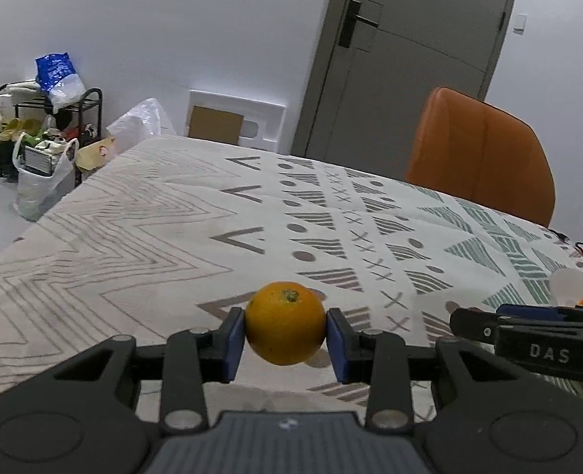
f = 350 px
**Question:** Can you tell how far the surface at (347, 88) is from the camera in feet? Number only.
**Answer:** 5

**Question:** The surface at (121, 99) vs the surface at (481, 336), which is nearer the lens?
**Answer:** surface at (481, 336)

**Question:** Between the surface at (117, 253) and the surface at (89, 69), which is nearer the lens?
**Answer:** surface at (117, 253)

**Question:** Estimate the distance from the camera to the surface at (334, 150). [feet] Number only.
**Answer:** 6

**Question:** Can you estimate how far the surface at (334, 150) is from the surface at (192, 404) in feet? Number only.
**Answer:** 6

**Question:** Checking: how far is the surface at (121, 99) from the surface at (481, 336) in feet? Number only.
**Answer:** 6

